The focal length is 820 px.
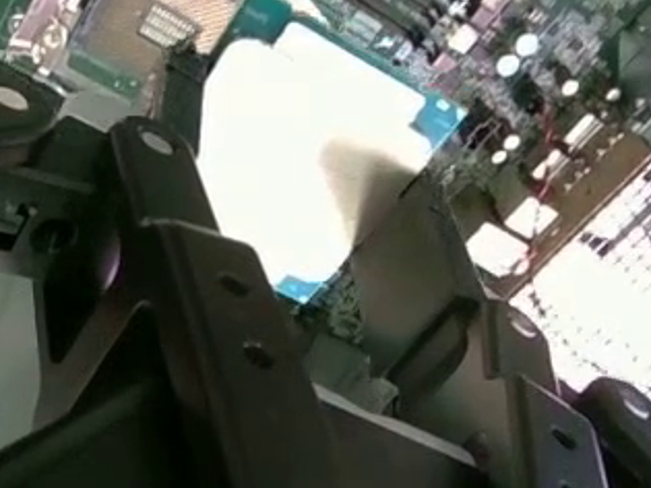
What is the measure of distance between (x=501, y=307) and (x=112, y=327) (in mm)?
62

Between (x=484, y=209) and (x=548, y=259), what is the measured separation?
3.0 cm

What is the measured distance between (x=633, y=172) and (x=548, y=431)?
0.227m

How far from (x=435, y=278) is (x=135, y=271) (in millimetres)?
60

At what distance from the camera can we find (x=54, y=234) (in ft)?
0.347

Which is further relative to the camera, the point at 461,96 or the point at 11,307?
the point at 461,96

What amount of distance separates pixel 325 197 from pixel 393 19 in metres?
0.161

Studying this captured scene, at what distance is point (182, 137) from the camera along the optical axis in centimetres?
11.6

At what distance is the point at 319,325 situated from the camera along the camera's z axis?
38.1cm

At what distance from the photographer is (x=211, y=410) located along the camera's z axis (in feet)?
0.237

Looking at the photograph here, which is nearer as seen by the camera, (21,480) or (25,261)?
(21,480)

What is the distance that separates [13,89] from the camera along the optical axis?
105 mm

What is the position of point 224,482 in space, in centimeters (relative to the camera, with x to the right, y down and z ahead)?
(-0.8, 2.0, 6.7)

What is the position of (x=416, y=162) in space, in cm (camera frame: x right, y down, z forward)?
(1.6, -1.5, 15.2)

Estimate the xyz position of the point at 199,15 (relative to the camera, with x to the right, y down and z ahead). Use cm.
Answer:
(-4.5, -8.2, 28.8)

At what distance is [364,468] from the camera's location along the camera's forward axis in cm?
8.6

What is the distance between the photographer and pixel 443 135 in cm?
15.6

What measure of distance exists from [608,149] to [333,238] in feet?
0.631

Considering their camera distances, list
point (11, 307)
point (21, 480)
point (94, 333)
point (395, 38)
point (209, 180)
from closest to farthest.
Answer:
point (21, 480)
point (94, 333)
point (209, 180)
point (11, 307)
point (395, 38)

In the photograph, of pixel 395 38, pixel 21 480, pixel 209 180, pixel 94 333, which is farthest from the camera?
pixel 395 38

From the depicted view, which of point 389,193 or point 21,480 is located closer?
point 21,480

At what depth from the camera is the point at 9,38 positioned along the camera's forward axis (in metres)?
0.287

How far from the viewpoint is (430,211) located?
5.80 inches
